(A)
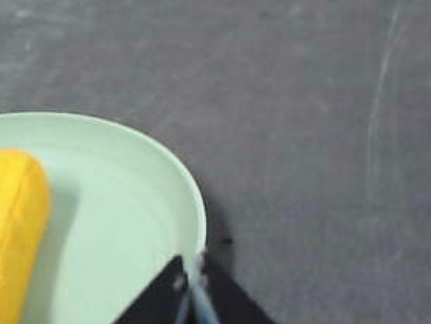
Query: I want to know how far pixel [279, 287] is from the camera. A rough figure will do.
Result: 29 cm
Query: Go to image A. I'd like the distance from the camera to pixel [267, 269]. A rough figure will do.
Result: 30 cm
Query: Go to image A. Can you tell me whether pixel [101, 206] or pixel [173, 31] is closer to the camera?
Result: pixel [101, 206]
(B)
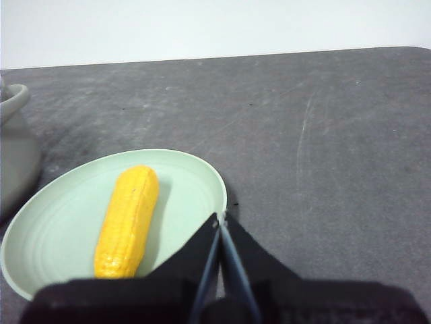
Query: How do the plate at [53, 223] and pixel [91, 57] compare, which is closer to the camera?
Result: the plate at [53, 223]
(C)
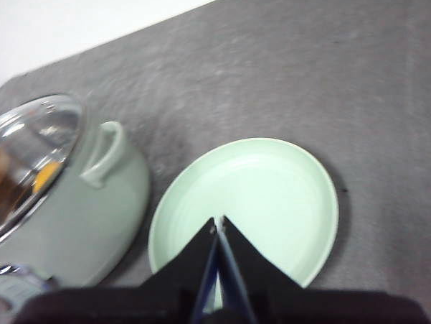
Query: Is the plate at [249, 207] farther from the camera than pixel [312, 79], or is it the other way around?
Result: pixel [312, 79]
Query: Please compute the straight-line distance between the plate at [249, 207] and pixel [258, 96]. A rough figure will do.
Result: 19 cm
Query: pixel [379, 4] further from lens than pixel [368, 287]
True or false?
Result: true
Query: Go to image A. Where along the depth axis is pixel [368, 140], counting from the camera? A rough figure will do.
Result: 38 cm
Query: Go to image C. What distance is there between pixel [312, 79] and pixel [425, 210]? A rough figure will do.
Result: 23 cm
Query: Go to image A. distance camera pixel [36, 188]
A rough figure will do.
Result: 31 cm
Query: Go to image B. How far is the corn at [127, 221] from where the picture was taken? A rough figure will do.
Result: 25 cm
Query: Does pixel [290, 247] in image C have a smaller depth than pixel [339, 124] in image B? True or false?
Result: true
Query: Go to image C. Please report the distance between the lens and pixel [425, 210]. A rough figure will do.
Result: 28 cm
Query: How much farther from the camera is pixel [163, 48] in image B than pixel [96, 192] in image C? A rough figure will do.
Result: 44 cm
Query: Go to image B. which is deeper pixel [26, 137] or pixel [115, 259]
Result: pixel [26, 137]
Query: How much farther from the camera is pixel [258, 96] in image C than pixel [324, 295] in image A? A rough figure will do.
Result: 18 cm
